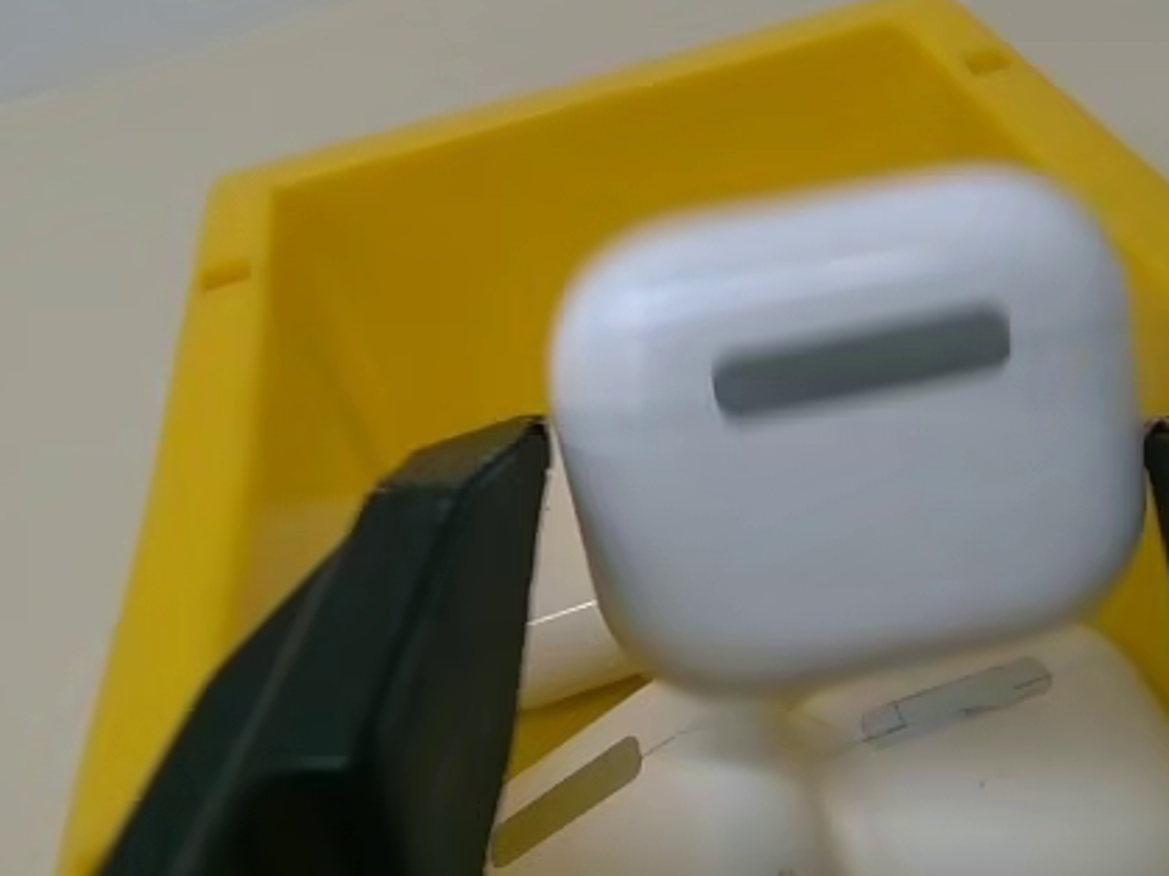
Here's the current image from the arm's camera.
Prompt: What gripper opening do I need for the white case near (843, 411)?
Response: For the white case near (843, 411), the width is 48 millimeters.

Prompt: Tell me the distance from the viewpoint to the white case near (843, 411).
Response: The white case near (843, 411) appears at a camera distance of 89 millimeters.

